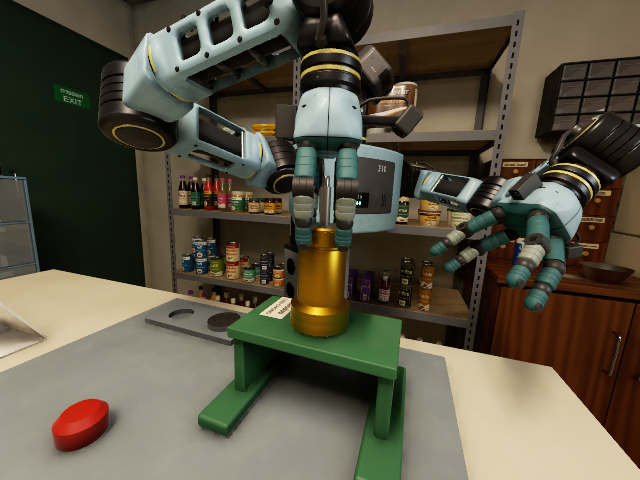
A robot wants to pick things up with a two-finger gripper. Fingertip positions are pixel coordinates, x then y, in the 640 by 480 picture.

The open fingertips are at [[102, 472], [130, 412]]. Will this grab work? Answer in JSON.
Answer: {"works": false, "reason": "misses"}

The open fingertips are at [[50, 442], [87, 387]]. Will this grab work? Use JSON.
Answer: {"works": false, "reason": "finger_hits_object"}

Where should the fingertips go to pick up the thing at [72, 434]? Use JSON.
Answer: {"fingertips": [[35, 451], [123, 411]]}

